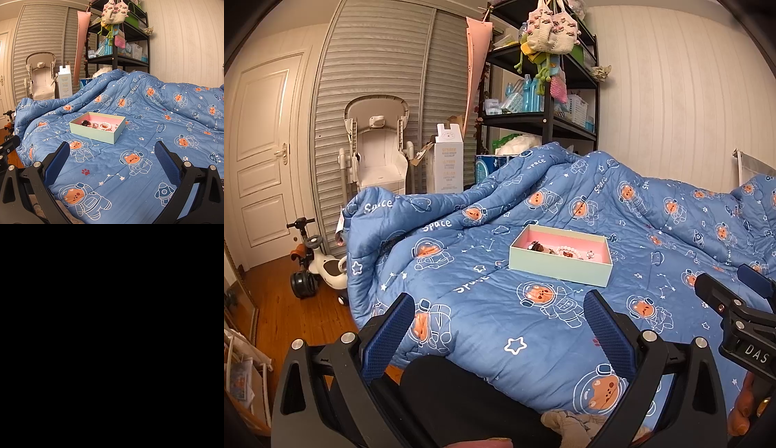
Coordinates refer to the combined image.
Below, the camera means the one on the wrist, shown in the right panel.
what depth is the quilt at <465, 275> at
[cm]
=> 36.5 cm
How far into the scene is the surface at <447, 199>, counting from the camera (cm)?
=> 54.5 cm
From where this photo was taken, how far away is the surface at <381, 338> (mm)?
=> 71 mm
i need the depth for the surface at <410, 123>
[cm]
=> 137.2 cm
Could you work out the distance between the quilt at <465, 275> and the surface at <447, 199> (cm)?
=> 25.6 cm
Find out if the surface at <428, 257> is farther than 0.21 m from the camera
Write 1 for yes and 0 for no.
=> 1
